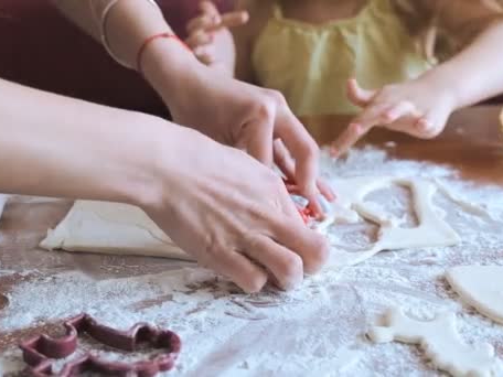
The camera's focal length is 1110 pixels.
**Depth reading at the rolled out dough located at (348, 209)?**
1.182 m

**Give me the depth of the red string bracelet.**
1.225 m

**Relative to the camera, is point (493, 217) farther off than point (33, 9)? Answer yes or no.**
no

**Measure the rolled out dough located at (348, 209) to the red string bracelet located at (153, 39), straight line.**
0.283 m

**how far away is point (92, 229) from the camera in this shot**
1.145 m

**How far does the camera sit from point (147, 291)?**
1.038 m

